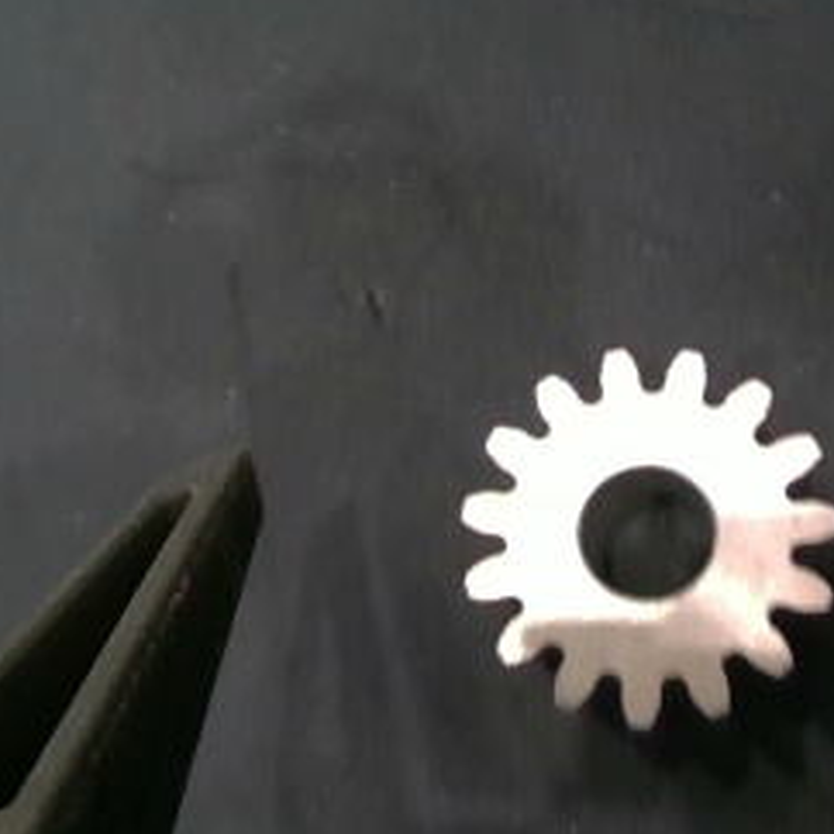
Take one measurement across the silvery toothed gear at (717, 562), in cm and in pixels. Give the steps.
Actual span ≈ 3.7 cm
Edges: (515, 488), (828, 603)
Span in the image = √((828 - 515)² + (603 - 488)²) = 333 px
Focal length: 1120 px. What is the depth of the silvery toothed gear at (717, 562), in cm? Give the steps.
Distance = focal length × actual span / span in the image = 1120 × 3.7 / 333 = 12.4 cm
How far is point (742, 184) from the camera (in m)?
0.15
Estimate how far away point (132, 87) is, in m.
0.16
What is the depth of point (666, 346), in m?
0.15
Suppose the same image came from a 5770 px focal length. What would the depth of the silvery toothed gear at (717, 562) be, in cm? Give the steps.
Distance = focal length × actual span / span in the image = 5770 × 3.7 / 333 = 64.1 cm
